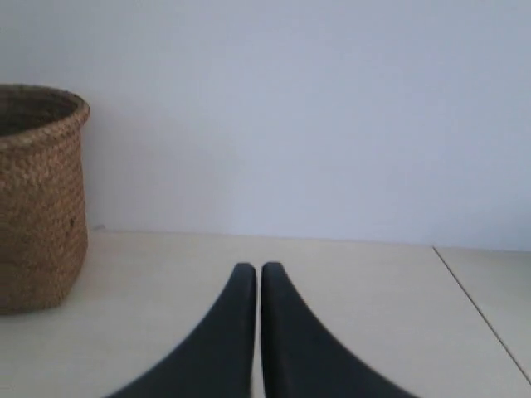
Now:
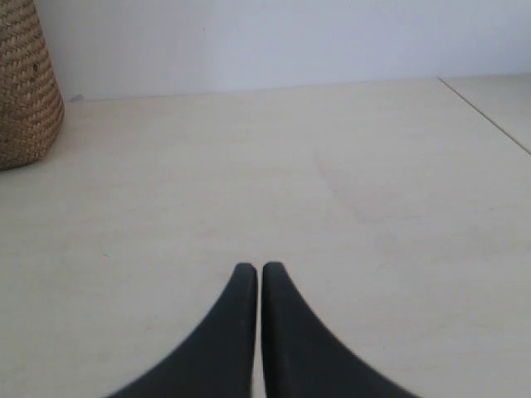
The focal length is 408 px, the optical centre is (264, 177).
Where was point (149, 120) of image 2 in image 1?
[163, 264]
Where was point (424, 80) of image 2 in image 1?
[419, 245]
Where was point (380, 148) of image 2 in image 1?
[374, 327]
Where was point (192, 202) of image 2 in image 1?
hidden
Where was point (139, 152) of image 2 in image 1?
[151, 304]
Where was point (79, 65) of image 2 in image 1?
[107, 203]
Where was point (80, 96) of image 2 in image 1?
[102, 226]
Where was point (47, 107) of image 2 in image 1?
[74, 255]
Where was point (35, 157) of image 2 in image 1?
[55, 303]
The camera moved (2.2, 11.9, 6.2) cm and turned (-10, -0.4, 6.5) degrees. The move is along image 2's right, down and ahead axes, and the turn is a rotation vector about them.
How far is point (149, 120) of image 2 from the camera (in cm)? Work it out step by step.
Match in image 1: (163, 264)
Lens distortion: small
Without the rotation = (163, 264) rotated by (10, 0.4, -6.5) degrees = (175, 202)
Parallax in y = 202 - 120 = 82 px
Pixels from centre = 202 - 177 = 25 px
Depth = (focal length * move down - pixels from centre * move ahead) / parallax = (408 * 11.9 - 25 * 6.2) / 82 = (4855.2 - 155) / 82 = 4700.2 / 82 = 57.3 cm
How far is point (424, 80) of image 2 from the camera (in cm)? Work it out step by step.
Match in image 1: (419, 245)
Lens distortion: small
Without the rotation = (419, 245) rotated by (10, 0.4, -6.5) degrees = (423, 155)
Parallax in y = 155 - 80 = 75 px
Pixels from centre = 155 - 177 = -22 px
Depth = (focal length * move down - pixels from centre * move ahead) / parallax = (408 * 11.9 - (-22) * 6.2) / 75 = (4855.2 - (-136.4)) / 75 = 4991.6 / 75 = 66.6 cm
